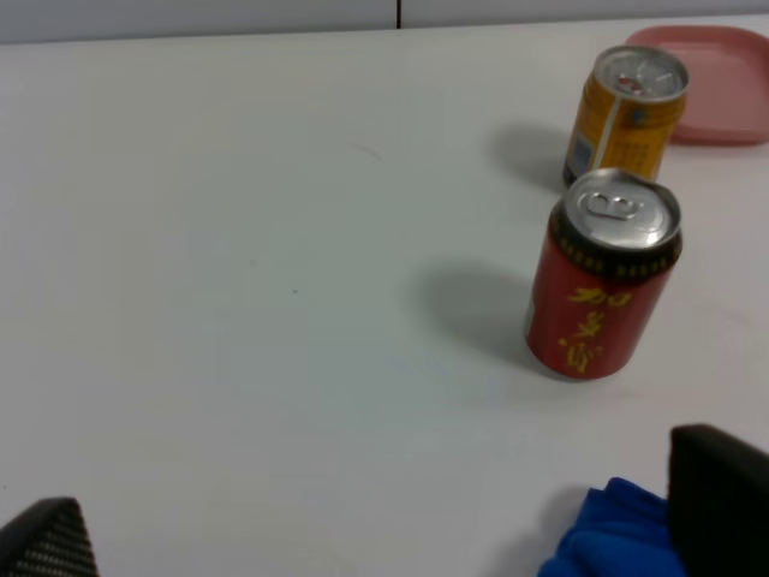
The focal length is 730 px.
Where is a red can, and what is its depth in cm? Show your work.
Location: (613, 239)
Edges: (542, 252), (657, 298)
Size in pixels = √((657 - 542)² + (298 - 252)²) = 124 px
Physical size ≈ 6.3 cm
Distance from the camera = focal length × physical size / size in pixels = 730 × 6.3 / 124 = 37.1 cm
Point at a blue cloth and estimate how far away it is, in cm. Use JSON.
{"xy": [618, 537], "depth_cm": 35.3}
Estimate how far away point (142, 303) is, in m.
0.487
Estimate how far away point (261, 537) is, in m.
0.382
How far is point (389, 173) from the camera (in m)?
0.571
